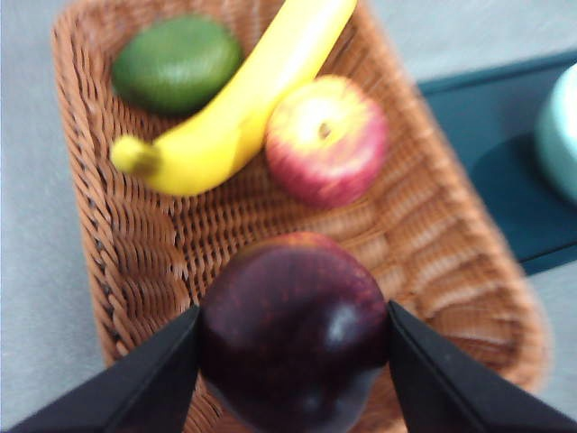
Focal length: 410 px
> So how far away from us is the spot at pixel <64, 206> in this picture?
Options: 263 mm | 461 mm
263 mm
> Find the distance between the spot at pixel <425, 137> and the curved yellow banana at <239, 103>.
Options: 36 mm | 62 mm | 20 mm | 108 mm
108 mm
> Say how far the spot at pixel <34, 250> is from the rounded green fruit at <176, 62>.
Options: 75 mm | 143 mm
143 mm
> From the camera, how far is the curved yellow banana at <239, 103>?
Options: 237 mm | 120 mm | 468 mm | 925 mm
237 mm
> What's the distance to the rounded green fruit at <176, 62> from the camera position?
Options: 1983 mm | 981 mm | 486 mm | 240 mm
240 mm
